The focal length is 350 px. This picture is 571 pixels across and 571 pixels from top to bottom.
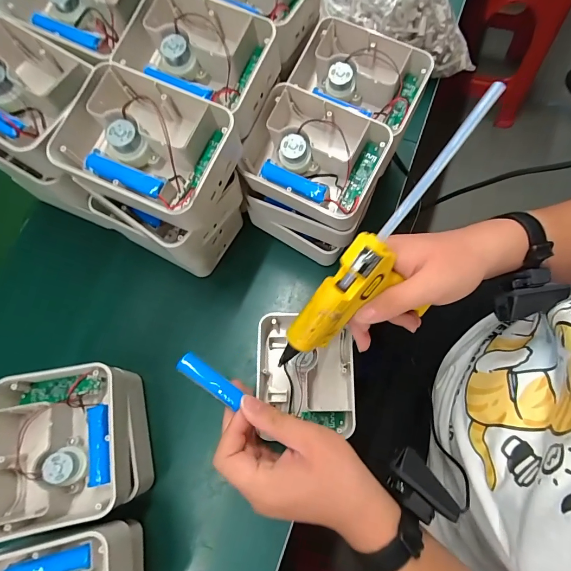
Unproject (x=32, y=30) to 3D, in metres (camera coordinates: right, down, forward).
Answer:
(-0.222, -0.224, 0.341)

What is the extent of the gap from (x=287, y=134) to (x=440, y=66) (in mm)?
306

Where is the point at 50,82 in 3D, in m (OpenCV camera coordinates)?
(-0.224, -0.193, 0.365)

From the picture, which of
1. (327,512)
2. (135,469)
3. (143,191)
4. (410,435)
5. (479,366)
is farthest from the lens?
(410,435)

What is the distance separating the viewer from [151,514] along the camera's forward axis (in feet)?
1.173

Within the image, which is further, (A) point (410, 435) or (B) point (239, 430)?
(A) point (410, 435)

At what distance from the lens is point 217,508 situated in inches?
13.76

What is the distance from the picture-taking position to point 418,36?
43.7cm

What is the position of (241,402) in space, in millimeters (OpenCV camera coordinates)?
(-36, 101, 293)

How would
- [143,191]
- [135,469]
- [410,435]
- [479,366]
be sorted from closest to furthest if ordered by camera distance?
[143,191] → [135,469] → [479,366] → [410,435]

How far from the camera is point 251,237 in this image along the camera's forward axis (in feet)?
1.465

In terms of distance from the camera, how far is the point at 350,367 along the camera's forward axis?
349 mm

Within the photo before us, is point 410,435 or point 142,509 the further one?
point 410,435

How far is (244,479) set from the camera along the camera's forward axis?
25.9 centimetres

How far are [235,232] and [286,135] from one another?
0.479 feet

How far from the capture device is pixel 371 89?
363 mm

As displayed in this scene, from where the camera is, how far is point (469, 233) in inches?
12.11

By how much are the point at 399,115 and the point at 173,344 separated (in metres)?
0.360

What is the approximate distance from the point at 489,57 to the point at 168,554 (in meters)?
1.882

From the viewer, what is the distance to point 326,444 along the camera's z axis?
0.277m

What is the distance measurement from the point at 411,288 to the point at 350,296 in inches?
2.01

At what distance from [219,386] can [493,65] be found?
1773 mm
